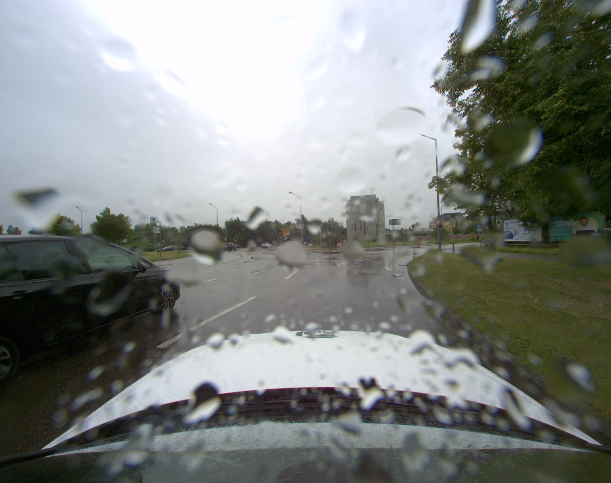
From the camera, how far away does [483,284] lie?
23.4 feet

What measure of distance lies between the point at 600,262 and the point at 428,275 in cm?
1139

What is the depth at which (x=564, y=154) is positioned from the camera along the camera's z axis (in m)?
4.96

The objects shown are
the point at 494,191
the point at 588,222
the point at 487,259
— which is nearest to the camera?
the point at 494,191

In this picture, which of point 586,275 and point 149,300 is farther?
point 586,275

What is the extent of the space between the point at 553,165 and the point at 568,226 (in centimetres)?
2611

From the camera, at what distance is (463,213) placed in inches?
605

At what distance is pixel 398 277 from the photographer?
30.5ft

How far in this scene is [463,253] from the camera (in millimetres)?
22204

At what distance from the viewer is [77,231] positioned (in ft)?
202

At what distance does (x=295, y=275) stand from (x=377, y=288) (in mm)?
3656

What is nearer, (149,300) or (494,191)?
(149,300)

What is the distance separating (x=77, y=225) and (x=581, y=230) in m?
90.1

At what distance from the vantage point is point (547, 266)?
11.3 metres

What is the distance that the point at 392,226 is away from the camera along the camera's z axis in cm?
3492

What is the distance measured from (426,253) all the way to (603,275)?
12110mm

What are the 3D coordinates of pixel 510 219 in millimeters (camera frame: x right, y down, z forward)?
(23552, -2504, 27789)

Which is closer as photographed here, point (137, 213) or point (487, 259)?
point (487, 259)

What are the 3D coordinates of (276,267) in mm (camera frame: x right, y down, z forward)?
(-1499, 1332, 12874)

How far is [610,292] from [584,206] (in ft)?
13.7

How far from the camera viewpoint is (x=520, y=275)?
358 inches

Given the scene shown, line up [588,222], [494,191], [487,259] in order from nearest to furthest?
[494,191]
[487,259]
[588,222]

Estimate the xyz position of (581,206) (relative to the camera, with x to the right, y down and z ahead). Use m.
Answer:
(10.10, -1.25, 8.76)
